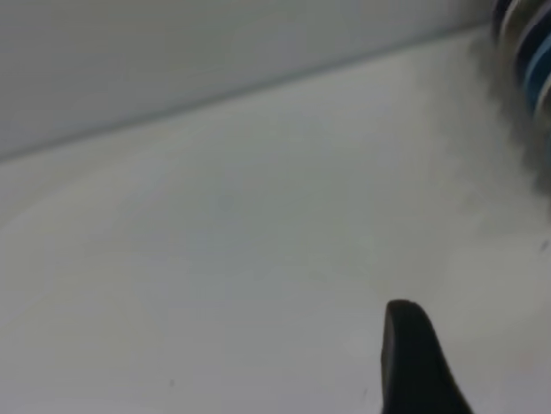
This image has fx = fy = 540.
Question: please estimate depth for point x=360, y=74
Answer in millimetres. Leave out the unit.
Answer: 769

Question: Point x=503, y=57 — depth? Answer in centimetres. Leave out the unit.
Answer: 69.8

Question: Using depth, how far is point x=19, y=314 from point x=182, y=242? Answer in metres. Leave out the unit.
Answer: 0.208

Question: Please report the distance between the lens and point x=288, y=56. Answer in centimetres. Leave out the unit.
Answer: 74.0

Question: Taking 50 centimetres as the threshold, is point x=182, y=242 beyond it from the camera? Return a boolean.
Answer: True

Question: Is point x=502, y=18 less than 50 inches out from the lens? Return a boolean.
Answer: True

